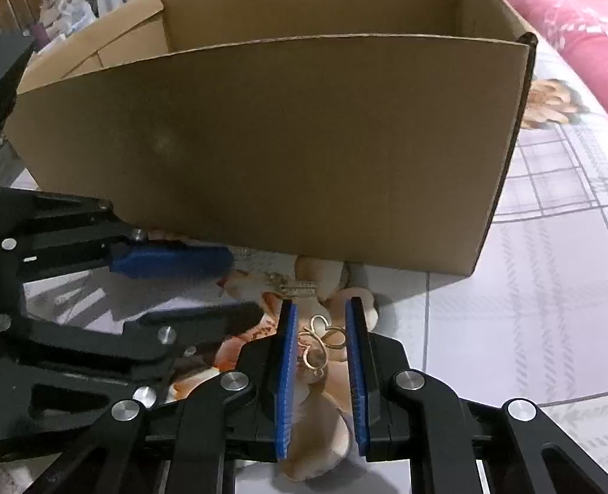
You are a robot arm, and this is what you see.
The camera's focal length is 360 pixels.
**Where along the depth axis is the spot at (97, 74), counting from the camera? Report lengths in m. Digits only.**
0.11

**Where along the depth axis is the spot at (511, 420), counting from the camera? Report lengths in m. Digits only.**
0.06

**Where along the depth axis is the spot at (528, 138), counting from the camera? Report lengths in m. Digits only.**
0.19

**Where along the depth axis is the spot at (403, 407), counting from the camera? Report lengths in m. Digits only.**
0.07

**Where along the depth axis is the spot at (81, 291), counting from the camera? Report lengths in m. Digits only.**
0.19

**Where along the depth axis is the spot at (38, 247), counting from the camera? Report lengths in m. Digits only.**
0.12

**So how far away from us is the spot at (578, 331) in this picture? Report lengths in m. Digits only.**
0.12

**what is distance between the spot at (511, 420) and the spot at (81, 291)
Report lengths in m. Digits only.**
0.22

